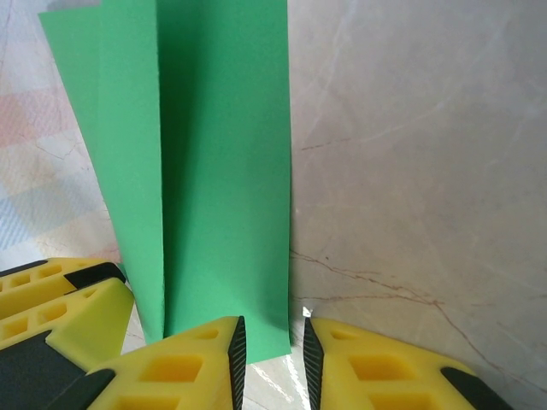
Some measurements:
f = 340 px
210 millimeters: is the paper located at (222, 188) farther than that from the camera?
no
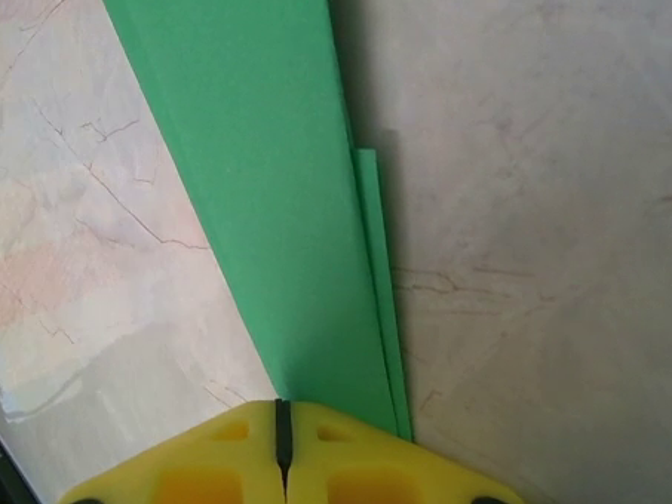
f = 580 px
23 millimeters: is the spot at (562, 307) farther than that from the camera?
yes
